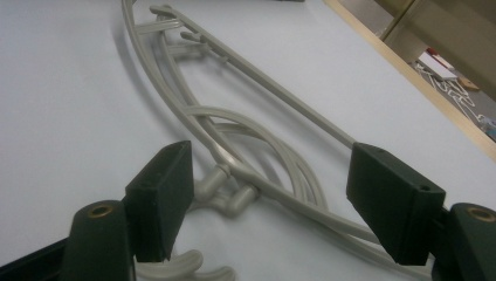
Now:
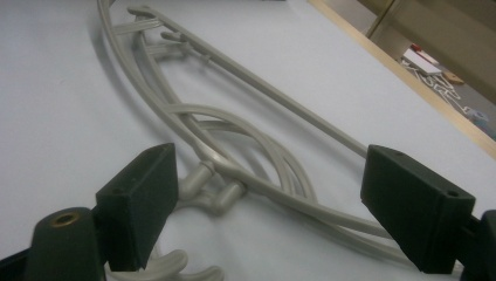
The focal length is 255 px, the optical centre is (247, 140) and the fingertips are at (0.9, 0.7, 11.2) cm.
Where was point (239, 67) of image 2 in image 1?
[255, 69]
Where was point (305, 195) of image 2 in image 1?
[316, 202]
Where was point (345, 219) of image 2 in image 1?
[349, 226]
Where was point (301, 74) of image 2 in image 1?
[314, 78]
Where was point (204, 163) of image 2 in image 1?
[220, 166]
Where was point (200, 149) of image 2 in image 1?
[217, 152]
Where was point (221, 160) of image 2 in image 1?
[236, 164]
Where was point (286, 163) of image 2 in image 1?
[299, 170]
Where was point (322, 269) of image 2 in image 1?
[329, 276]
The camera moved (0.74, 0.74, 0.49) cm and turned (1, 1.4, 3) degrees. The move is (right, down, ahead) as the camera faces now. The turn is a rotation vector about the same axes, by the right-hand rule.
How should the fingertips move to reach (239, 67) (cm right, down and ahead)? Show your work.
Same point in image 1: (255, 69)
Lens distortion: small
With the camera's turn undone = (255, 69) rotated by (-1, -1.4, -3) degrees = (245, 74)
Parallax in y = 74 - 67 = 7 px, too small to triangulate
Depth by eye ≈ 28.0 cm
Right of the camera = (x - centre x) * depth / focal length = (239 - 247) * 28.0 / 255 = -0.9 cm
Down from the camera = (y - centre y) * depth / focal length = (67 - 140) * 28.0 / 255 = -8.0 cm
From the fingertips = (right, down, depth) - fingertips = (-0.9, -8.0, 28.0) - (0.9, 0.7, 11.2) = (-1.8, -8.7, 16.8) cm
Is that point where the fingertips would close? no
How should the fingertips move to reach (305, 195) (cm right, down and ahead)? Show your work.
Same point in image 1: (316, 202)
Lens distortion: small
With the camera's turn undone = (316, 202) rotated by (-1, -1.4, -3) degrees = (313, 203)
Parallax in x = 313 - 305 = 8 px, too small to triangulate
Depth by eye ≈ 20.1 cm
Right of the camera = (x - centre x) * depth / focal length = (305 - 247) * 20.1 / 255 = 4.6 cm
Down from the camera = (y - centre y) * depth / focal length = (195 - 140) * 20.1 / 255 = 4.3 cm
From the fingertips = (right, down, depth) - fingertips = (4.6, 4.3, 20.1) - (0.9, 0.7, 11.2) = (3.7, 3.6, 8.9) cm
Is that point where the fingertips would close? no
